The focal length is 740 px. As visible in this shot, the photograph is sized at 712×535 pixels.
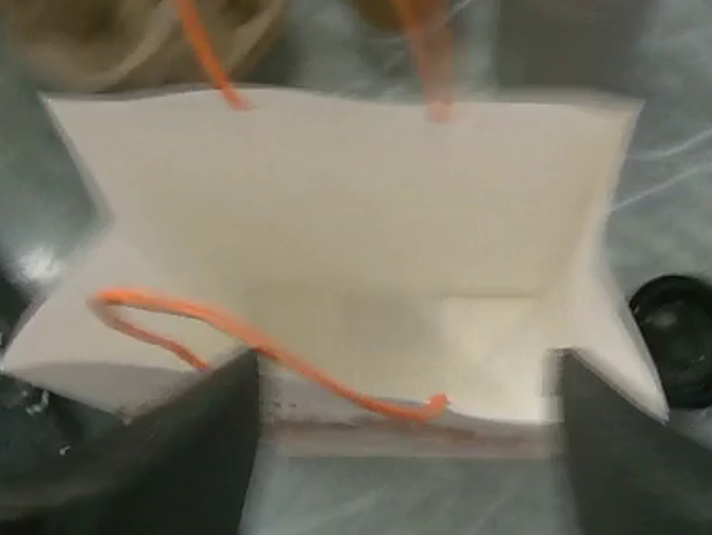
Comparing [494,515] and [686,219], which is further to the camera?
[686,219]

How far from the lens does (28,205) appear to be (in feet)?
1.852

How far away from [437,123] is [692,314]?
0.972ft

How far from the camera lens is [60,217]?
559mm

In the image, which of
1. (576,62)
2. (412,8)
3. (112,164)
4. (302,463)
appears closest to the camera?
(112,164)

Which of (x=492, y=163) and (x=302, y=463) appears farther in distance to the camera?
(x=302, y=463)

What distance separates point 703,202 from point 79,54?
0.413m

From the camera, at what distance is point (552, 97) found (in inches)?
19.75

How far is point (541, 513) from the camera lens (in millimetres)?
463

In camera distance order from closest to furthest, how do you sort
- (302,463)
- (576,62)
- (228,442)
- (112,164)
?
(228,442)
(112,164)
(576,62)
(302,463)

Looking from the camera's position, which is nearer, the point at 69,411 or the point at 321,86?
the point at 69,411

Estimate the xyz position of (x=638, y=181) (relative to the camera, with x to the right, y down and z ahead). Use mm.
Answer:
(205, -63, 516)

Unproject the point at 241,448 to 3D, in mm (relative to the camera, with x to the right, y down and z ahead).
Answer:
(-22, 36, 149)

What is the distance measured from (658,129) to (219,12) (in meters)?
0.341

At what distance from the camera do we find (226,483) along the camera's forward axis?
139mm

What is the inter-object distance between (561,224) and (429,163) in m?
0.068

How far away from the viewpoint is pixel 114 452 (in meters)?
0.098

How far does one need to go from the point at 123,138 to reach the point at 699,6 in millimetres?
476

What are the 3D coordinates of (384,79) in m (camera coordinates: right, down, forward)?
(0.023, -0.143, 0.561)

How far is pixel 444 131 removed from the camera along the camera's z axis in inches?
10.96

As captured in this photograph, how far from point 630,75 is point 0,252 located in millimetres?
483

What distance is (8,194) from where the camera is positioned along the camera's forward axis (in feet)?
1.867

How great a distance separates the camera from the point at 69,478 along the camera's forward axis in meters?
0.087
